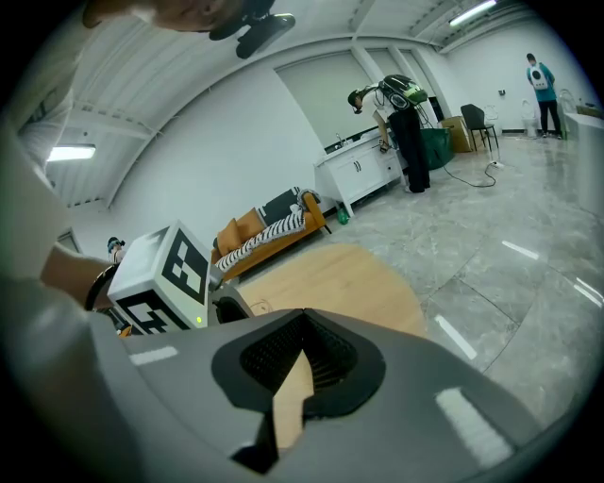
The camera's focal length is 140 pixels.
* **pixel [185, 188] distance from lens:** 170.5 cm
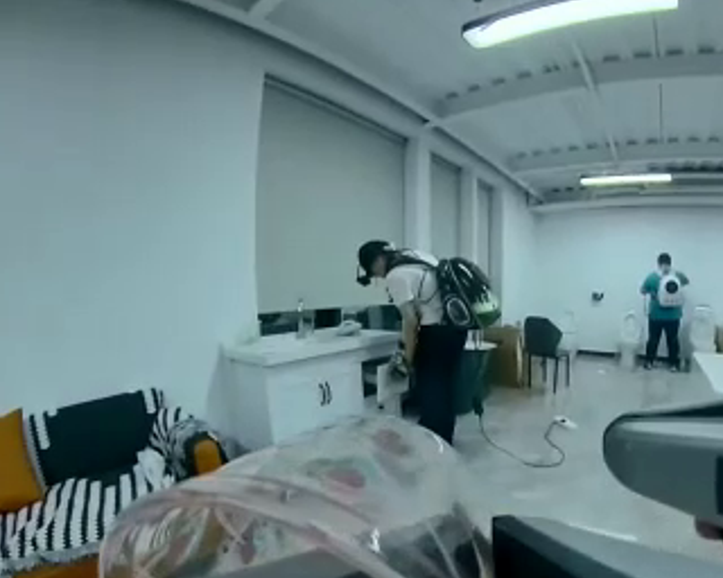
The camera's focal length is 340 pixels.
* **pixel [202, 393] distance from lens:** 181.6 cm
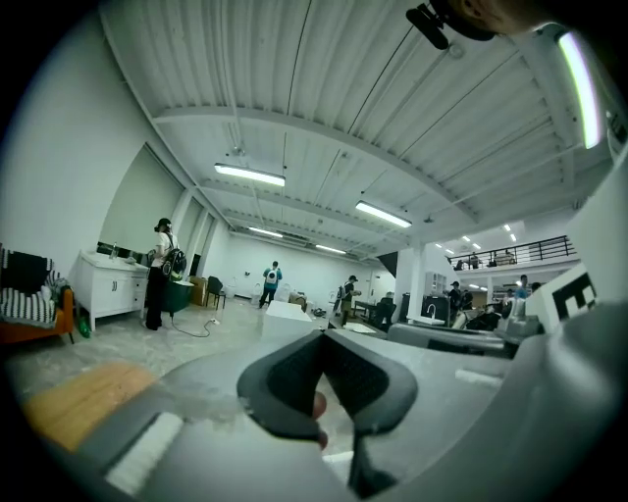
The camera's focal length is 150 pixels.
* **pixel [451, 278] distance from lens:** 390.2 cm
